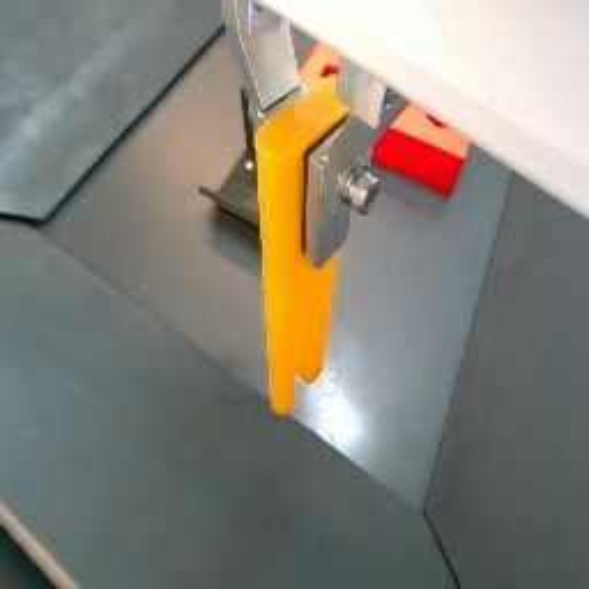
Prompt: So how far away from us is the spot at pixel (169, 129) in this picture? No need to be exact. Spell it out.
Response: fifty-two centimetres

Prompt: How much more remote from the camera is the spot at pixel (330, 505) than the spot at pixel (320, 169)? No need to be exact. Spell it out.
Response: seventeen centimetres

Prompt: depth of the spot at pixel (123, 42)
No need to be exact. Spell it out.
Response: fifty-two centimetres

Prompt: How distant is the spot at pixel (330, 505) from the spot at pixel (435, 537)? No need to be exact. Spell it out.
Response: nine centimetres

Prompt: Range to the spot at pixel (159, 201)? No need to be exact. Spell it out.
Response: forty-seven centimetres

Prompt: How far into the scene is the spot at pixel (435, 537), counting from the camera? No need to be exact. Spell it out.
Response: twenty-nine centimetres

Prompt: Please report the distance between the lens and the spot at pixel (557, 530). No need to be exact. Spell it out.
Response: twenty-three centimetres

